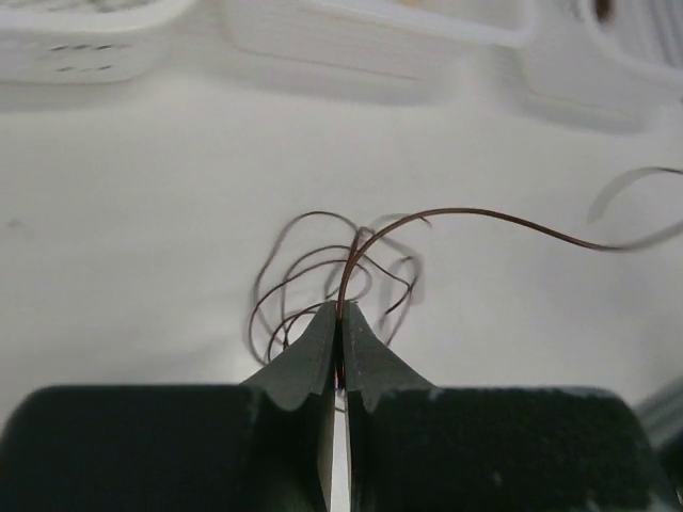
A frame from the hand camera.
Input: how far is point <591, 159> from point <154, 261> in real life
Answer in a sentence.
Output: Point <591, 159> lies at a distance from point <154, 261> of about 0.477m.
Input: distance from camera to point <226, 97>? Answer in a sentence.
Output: Along the camera's viewing axis, point <226, 97> is 0.320m out.
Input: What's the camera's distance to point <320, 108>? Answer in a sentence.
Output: The photo places point <320, 108> at a depth of 0.352m.
